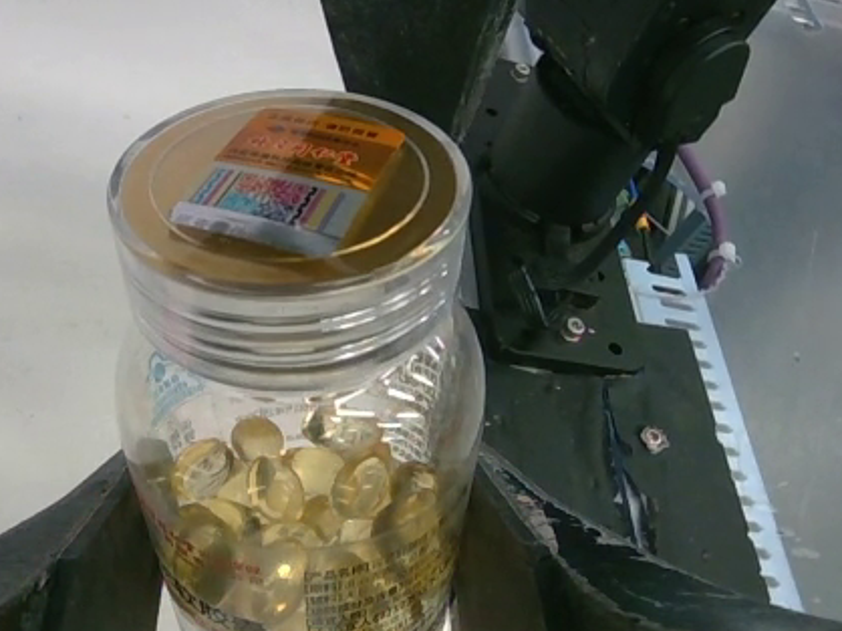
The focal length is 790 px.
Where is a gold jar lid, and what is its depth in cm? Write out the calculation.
Position in the image: (264, 190)
Edge pixels: (111, 209), (465, 170)
Size in the image = √((465 - 111)² + (209 - 170)²) = 356 px
Physical size ≈ 3.8 cm
Distance = focal length · physical size / size in the image = 790 · 3.8 / 356 = 8.4 cm
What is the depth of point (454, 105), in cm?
9.5
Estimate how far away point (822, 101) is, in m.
0.51
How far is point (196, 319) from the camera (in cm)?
7.7
